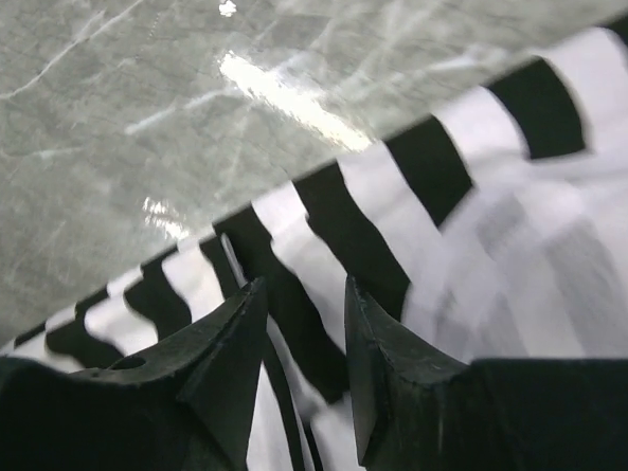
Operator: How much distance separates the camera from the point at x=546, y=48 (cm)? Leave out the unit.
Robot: 14.9
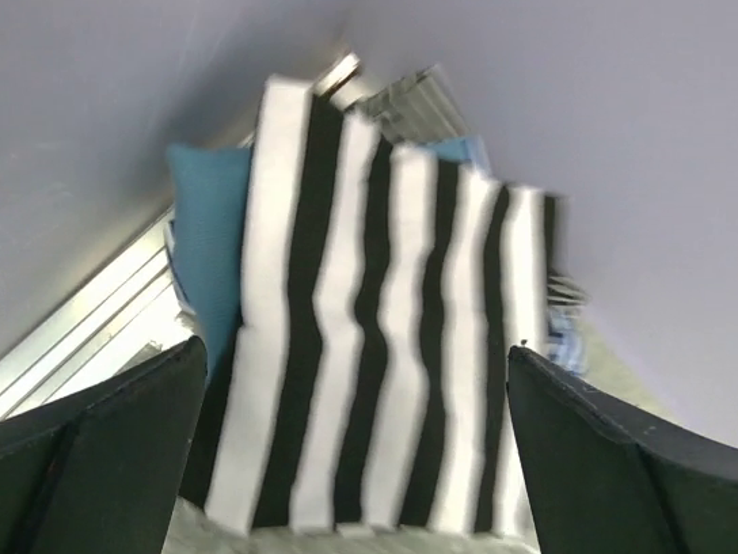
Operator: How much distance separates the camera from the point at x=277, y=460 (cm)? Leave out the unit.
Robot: 22.8
